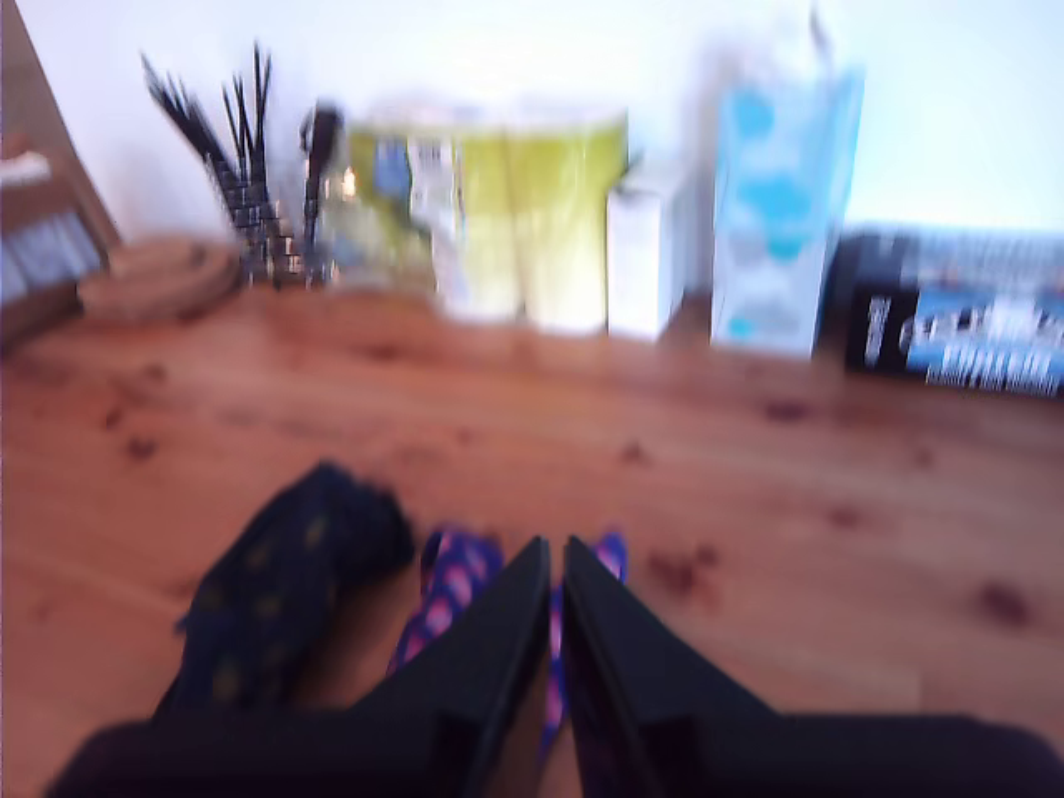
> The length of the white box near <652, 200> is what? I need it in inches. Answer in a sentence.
The actual length of the white box near <652, 200> is close to 7.0 in.
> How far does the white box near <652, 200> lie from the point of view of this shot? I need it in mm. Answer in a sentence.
The z-distance from the camera to the white box near <652, 200> is 693 mm.
